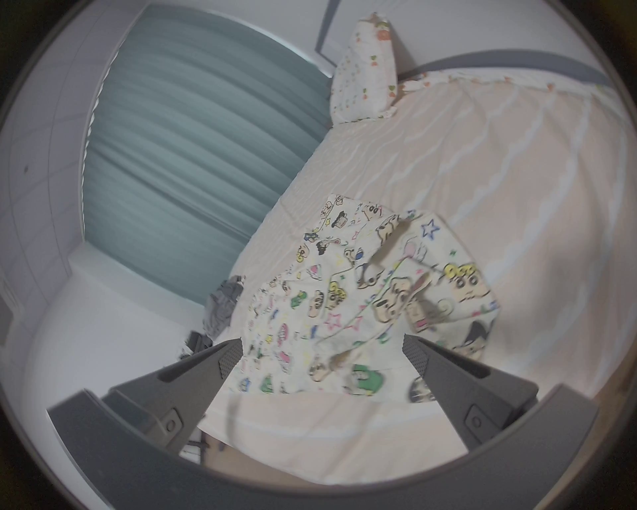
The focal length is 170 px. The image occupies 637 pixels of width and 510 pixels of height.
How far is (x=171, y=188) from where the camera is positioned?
1.30 meters

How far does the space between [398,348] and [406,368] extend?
0.02 meters

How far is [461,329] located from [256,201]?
1713 mm

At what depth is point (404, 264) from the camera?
0.20m

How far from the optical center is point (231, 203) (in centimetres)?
153.1

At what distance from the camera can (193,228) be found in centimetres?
159.5

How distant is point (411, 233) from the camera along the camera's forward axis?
0.678 ft

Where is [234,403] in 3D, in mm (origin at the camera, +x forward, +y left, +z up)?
(373, 244, -433)

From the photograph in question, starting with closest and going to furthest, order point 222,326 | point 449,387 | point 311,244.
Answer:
point 449,387 < point 311,244 < point 222,326

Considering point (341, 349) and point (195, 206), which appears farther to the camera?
point (195, 206)

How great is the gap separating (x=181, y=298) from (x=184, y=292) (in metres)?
0.23

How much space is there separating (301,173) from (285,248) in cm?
70.8

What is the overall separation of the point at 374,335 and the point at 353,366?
4.3cm

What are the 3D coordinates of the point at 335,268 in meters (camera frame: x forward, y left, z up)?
(0.304, -0.031, -0.023)

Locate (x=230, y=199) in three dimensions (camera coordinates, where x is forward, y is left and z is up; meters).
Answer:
(1.505, 0.842, 0.539)

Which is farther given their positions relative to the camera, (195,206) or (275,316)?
(195,206)

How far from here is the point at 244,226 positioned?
1692mm

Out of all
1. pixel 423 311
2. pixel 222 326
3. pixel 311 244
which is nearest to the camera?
pixel 423 311

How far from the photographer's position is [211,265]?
1906mm

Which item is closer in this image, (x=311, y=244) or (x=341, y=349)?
(x=341, y=349)

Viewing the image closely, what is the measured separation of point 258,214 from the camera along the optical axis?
1.64 metres

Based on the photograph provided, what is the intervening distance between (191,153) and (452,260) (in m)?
1.88

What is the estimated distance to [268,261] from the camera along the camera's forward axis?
2.294 ft
